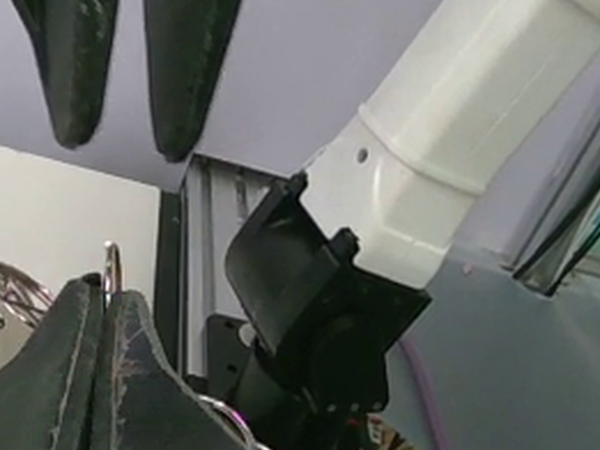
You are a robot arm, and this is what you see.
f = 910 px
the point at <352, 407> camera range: 17.2 inches
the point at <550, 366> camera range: 27.0 inches
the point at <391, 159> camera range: 15.6 inches
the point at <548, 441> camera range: 24.1 inches
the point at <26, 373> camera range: 3.9 inches
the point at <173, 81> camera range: 6.7 inches
